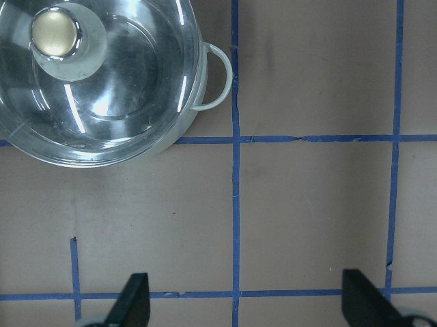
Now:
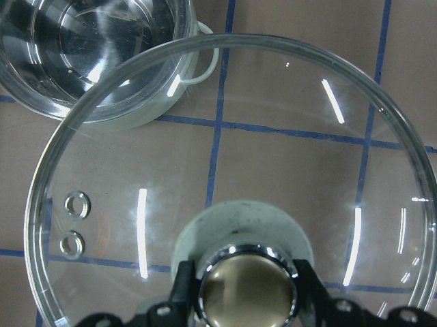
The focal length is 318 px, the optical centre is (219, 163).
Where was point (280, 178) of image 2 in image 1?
[307, 188]
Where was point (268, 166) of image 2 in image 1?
[293, 177]
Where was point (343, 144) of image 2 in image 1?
[370, 143]
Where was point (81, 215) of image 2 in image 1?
moved
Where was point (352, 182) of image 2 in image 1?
[385, 182]
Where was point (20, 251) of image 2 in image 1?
[53, 293]
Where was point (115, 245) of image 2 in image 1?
hidden
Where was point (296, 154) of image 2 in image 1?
[322, 160]
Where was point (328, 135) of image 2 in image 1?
[353, 136]
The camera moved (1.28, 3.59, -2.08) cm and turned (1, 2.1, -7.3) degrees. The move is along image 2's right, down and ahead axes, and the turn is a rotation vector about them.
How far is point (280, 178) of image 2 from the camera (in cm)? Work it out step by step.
In image 1: (307, 188)
Lens distortion: small
Without the rotation = (307, 188) rotated by (-1, -2.1, 7.3) degrees = (291, 203)
Disparity in y = 203 − 178 = 25 px
Pixels from centre = 203 − 163 = 40 px
Depth = (focal length × move down − pixels from centre × move ahead) / disparity = (318 × 3.59 − 40 × (-2.08)) / 25 = (1141.62 − (-83.2)) / 25 = 1224.82 / 25 = 49.0 cm
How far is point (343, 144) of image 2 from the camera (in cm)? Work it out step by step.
In image 1: (370, 143)
Lens distortion: small
Without the rotation = (370, 143) rotated by (-1, -2.1, 7.3) degrees = (357, 167)
Disparity in y = 167 − 144 = 23 px
Pixels from centre = 167 − 163 = 4 px
Depth = (focal length × move down − pixels from centre × move ahead) / disparity = (318 × 3.59 − 4 × (-2.08)) / 23 = (1141.62 − (-8.32)) / 23 = 1149.94 / 23 = 50.0 cm
